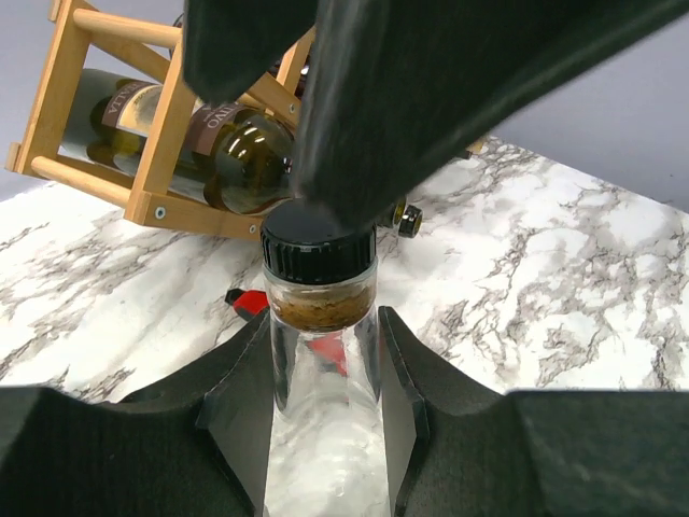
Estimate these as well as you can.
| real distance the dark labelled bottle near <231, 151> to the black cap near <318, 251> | 0.206 meters |
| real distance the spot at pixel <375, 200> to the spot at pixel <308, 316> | 0.051 meters |
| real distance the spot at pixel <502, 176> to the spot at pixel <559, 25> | 0.536 meters |
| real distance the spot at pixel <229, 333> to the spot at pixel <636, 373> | 0.356 meters |
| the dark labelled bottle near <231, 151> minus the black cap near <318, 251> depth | 0.181 meters |
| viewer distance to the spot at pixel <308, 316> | 0.101 meters |
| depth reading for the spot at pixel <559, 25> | 0.053 meters |
